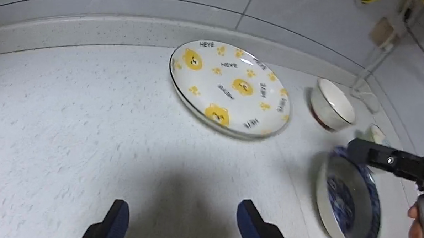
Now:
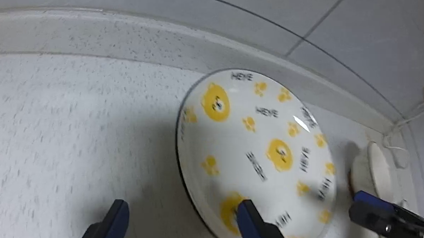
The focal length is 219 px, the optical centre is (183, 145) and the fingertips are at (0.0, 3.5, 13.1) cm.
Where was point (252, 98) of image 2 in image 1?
[216, 57]
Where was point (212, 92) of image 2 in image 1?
[189, 54]
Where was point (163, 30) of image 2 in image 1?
[154, 23]
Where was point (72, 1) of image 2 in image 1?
[98, 10]
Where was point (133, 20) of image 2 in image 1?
[136, 18]
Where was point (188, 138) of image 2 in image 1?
[178, 76]
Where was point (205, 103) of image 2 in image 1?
[185, 59]
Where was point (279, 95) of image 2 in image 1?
[236, 53]
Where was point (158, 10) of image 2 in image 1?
[150, 12]
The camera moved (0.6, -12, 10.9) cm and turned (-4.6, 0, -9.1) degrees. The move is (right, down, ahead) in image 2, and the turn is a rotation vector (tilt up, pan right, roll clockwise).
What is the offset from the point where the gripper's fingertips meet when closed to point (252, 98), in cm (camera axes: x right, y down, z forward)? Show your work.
In image 1: (216, 57)
Lens distortion: too large to triangulate
Depth ≈ 24.2 cm
Right of the camera ≈ 8.0 cm
Down from the camera ≈ -5.6 cm
Offset = (right, down, depth) − fingertips = (8.0, -5.6, 24.2) − (0.0, 3.5, 13.1) = (8.0, -9.1, 11.1) cm
Between the fingers? no
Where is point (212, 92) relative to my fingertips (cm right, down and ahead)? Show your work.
In image 1: (189, 54)
Lens distortion: too large to triangulate
Depth ≈ 20.9 cm
Right of the camera = (x − centre x) × depth ÷ focal length = (212 − 183) × 20.9 ÷ 219 = 2.8 cm
Down from the camera = (y − centre y) × depth ÷ focal length = (92 − 145) × 20.9 ÷ 219 = -5.1 cm
Offset = (right, down, depth) − fingertips = (2.8, -5.1, 20.9) − (0.0, 3.5, 13.1) = (2.8, -8.6, 7.8) cm
Between the fingers? no
